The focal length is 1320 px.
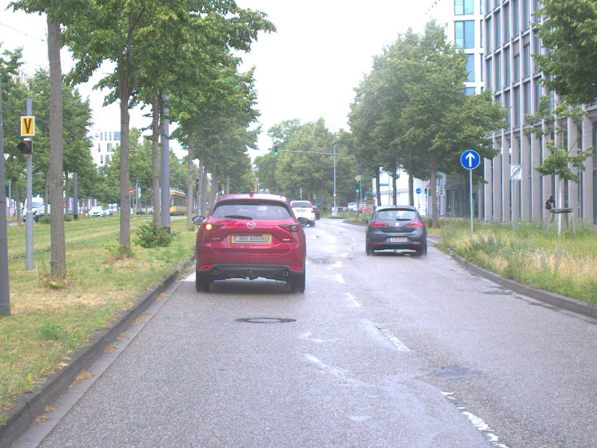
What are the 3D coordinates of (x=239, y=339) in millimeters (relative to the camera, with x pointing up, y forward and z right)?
(-1287, 14765, -660)

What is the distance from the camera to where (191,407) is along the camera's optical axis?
9.95m

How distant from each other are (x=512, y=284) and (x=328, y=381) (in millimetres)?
14440

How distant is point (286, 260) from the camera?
2081 cm

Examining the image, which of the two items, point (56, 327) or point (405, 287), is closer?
point (56, 327)

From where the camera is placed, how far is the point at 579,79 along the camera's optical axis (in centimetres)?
3000

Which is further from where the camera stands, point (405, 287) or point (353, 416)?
point (405, 287)

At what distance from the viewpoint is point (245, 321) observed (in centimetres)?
1694

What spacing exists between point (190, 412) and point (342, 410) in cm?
112

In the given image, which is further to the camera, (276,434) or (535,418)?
(535,418)

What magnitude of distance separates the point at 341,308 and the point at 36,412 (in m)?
10.9

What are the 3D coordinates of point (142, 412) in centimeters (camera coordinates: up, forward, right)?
(-138, 968, -114)

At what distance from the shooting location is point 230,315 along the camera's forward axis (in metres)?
18.0

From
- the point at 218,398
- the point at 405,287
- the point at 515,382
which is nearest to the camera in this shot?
the point at 218,398

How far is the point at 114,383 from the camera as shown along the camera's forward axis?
1113 centimetres

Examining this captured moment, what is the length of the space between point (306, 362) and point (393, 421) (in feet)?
11.6

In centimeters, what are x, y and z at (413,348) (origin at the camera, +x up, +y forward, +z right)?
(-131, 1397, 121)

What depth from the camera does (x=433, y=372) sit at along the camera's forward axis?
12.1 metres

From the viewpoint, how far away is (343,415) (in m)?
9.60

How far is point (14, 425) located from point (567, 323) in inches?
415

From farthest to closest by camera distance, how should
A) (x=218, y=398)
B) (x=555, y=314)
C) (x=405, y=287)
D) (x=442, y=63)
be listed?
(x=442, y=63), (x=405, y=287), (x=555, y=314), (x=218, y=398)

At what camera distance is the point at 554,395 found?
10.7m

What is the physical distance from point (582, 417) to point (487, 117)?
57.8 meters
